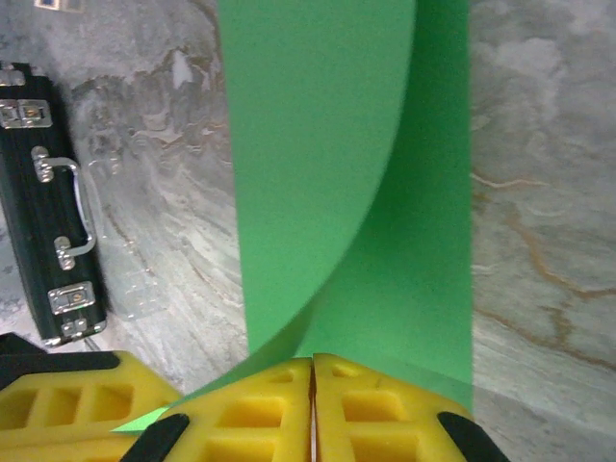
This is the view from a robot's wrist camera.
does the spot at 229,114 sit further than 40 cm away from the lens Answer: Nope
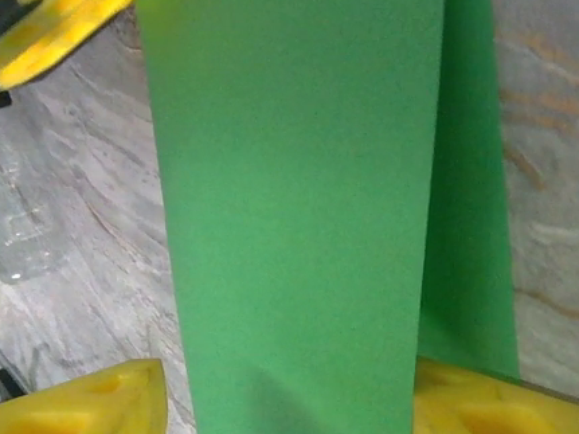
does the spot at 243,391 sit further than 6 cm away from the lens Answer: Yep
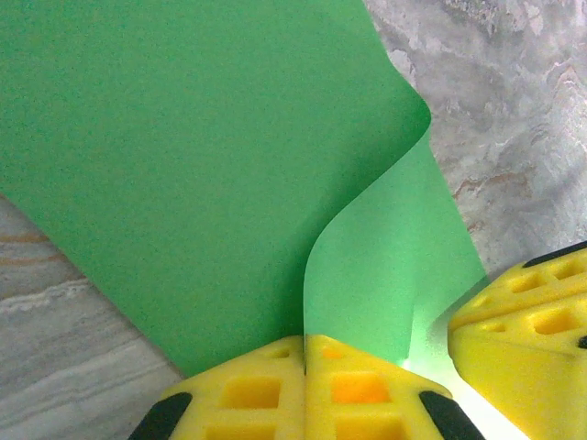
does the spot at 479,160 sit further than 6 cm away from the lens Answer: Yep
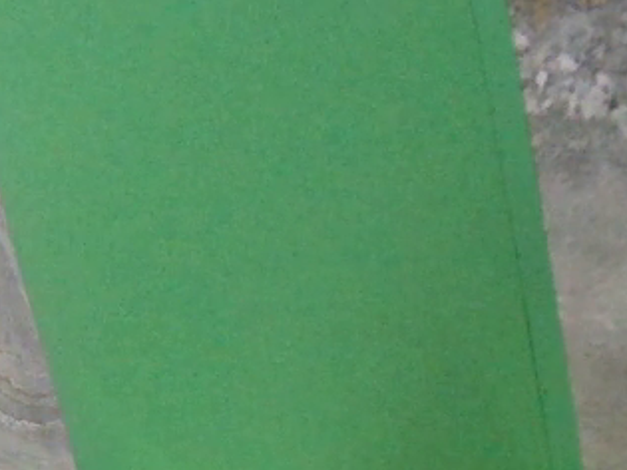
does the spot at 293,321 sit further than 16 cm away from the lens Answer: Nope
